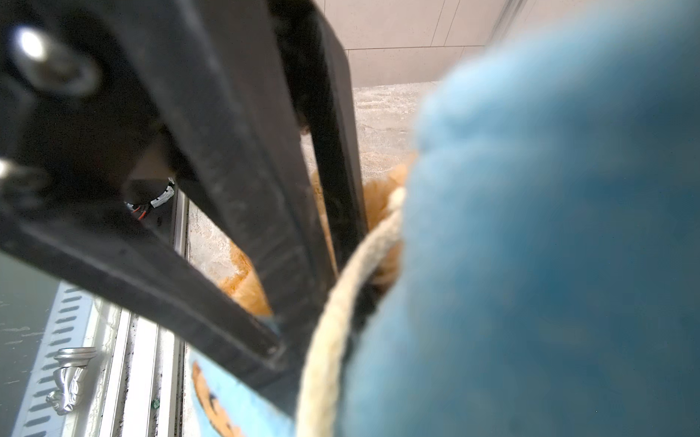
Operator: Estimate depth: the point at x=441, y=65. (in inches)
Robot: 27.9 inches
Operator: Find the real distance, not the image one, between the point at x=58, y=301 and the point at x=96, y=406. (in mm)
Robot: 130 millimeters
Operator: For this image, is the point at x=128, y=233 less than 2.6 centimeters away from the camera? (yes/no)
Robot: no
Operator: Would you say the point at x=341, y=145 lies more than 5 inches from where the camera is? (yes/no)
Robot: no
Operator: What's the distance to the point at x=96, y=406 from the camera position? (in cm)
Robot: 21.3 centimeters
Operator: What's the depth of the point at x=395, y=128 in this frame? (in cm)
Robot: 52.6 centimeters
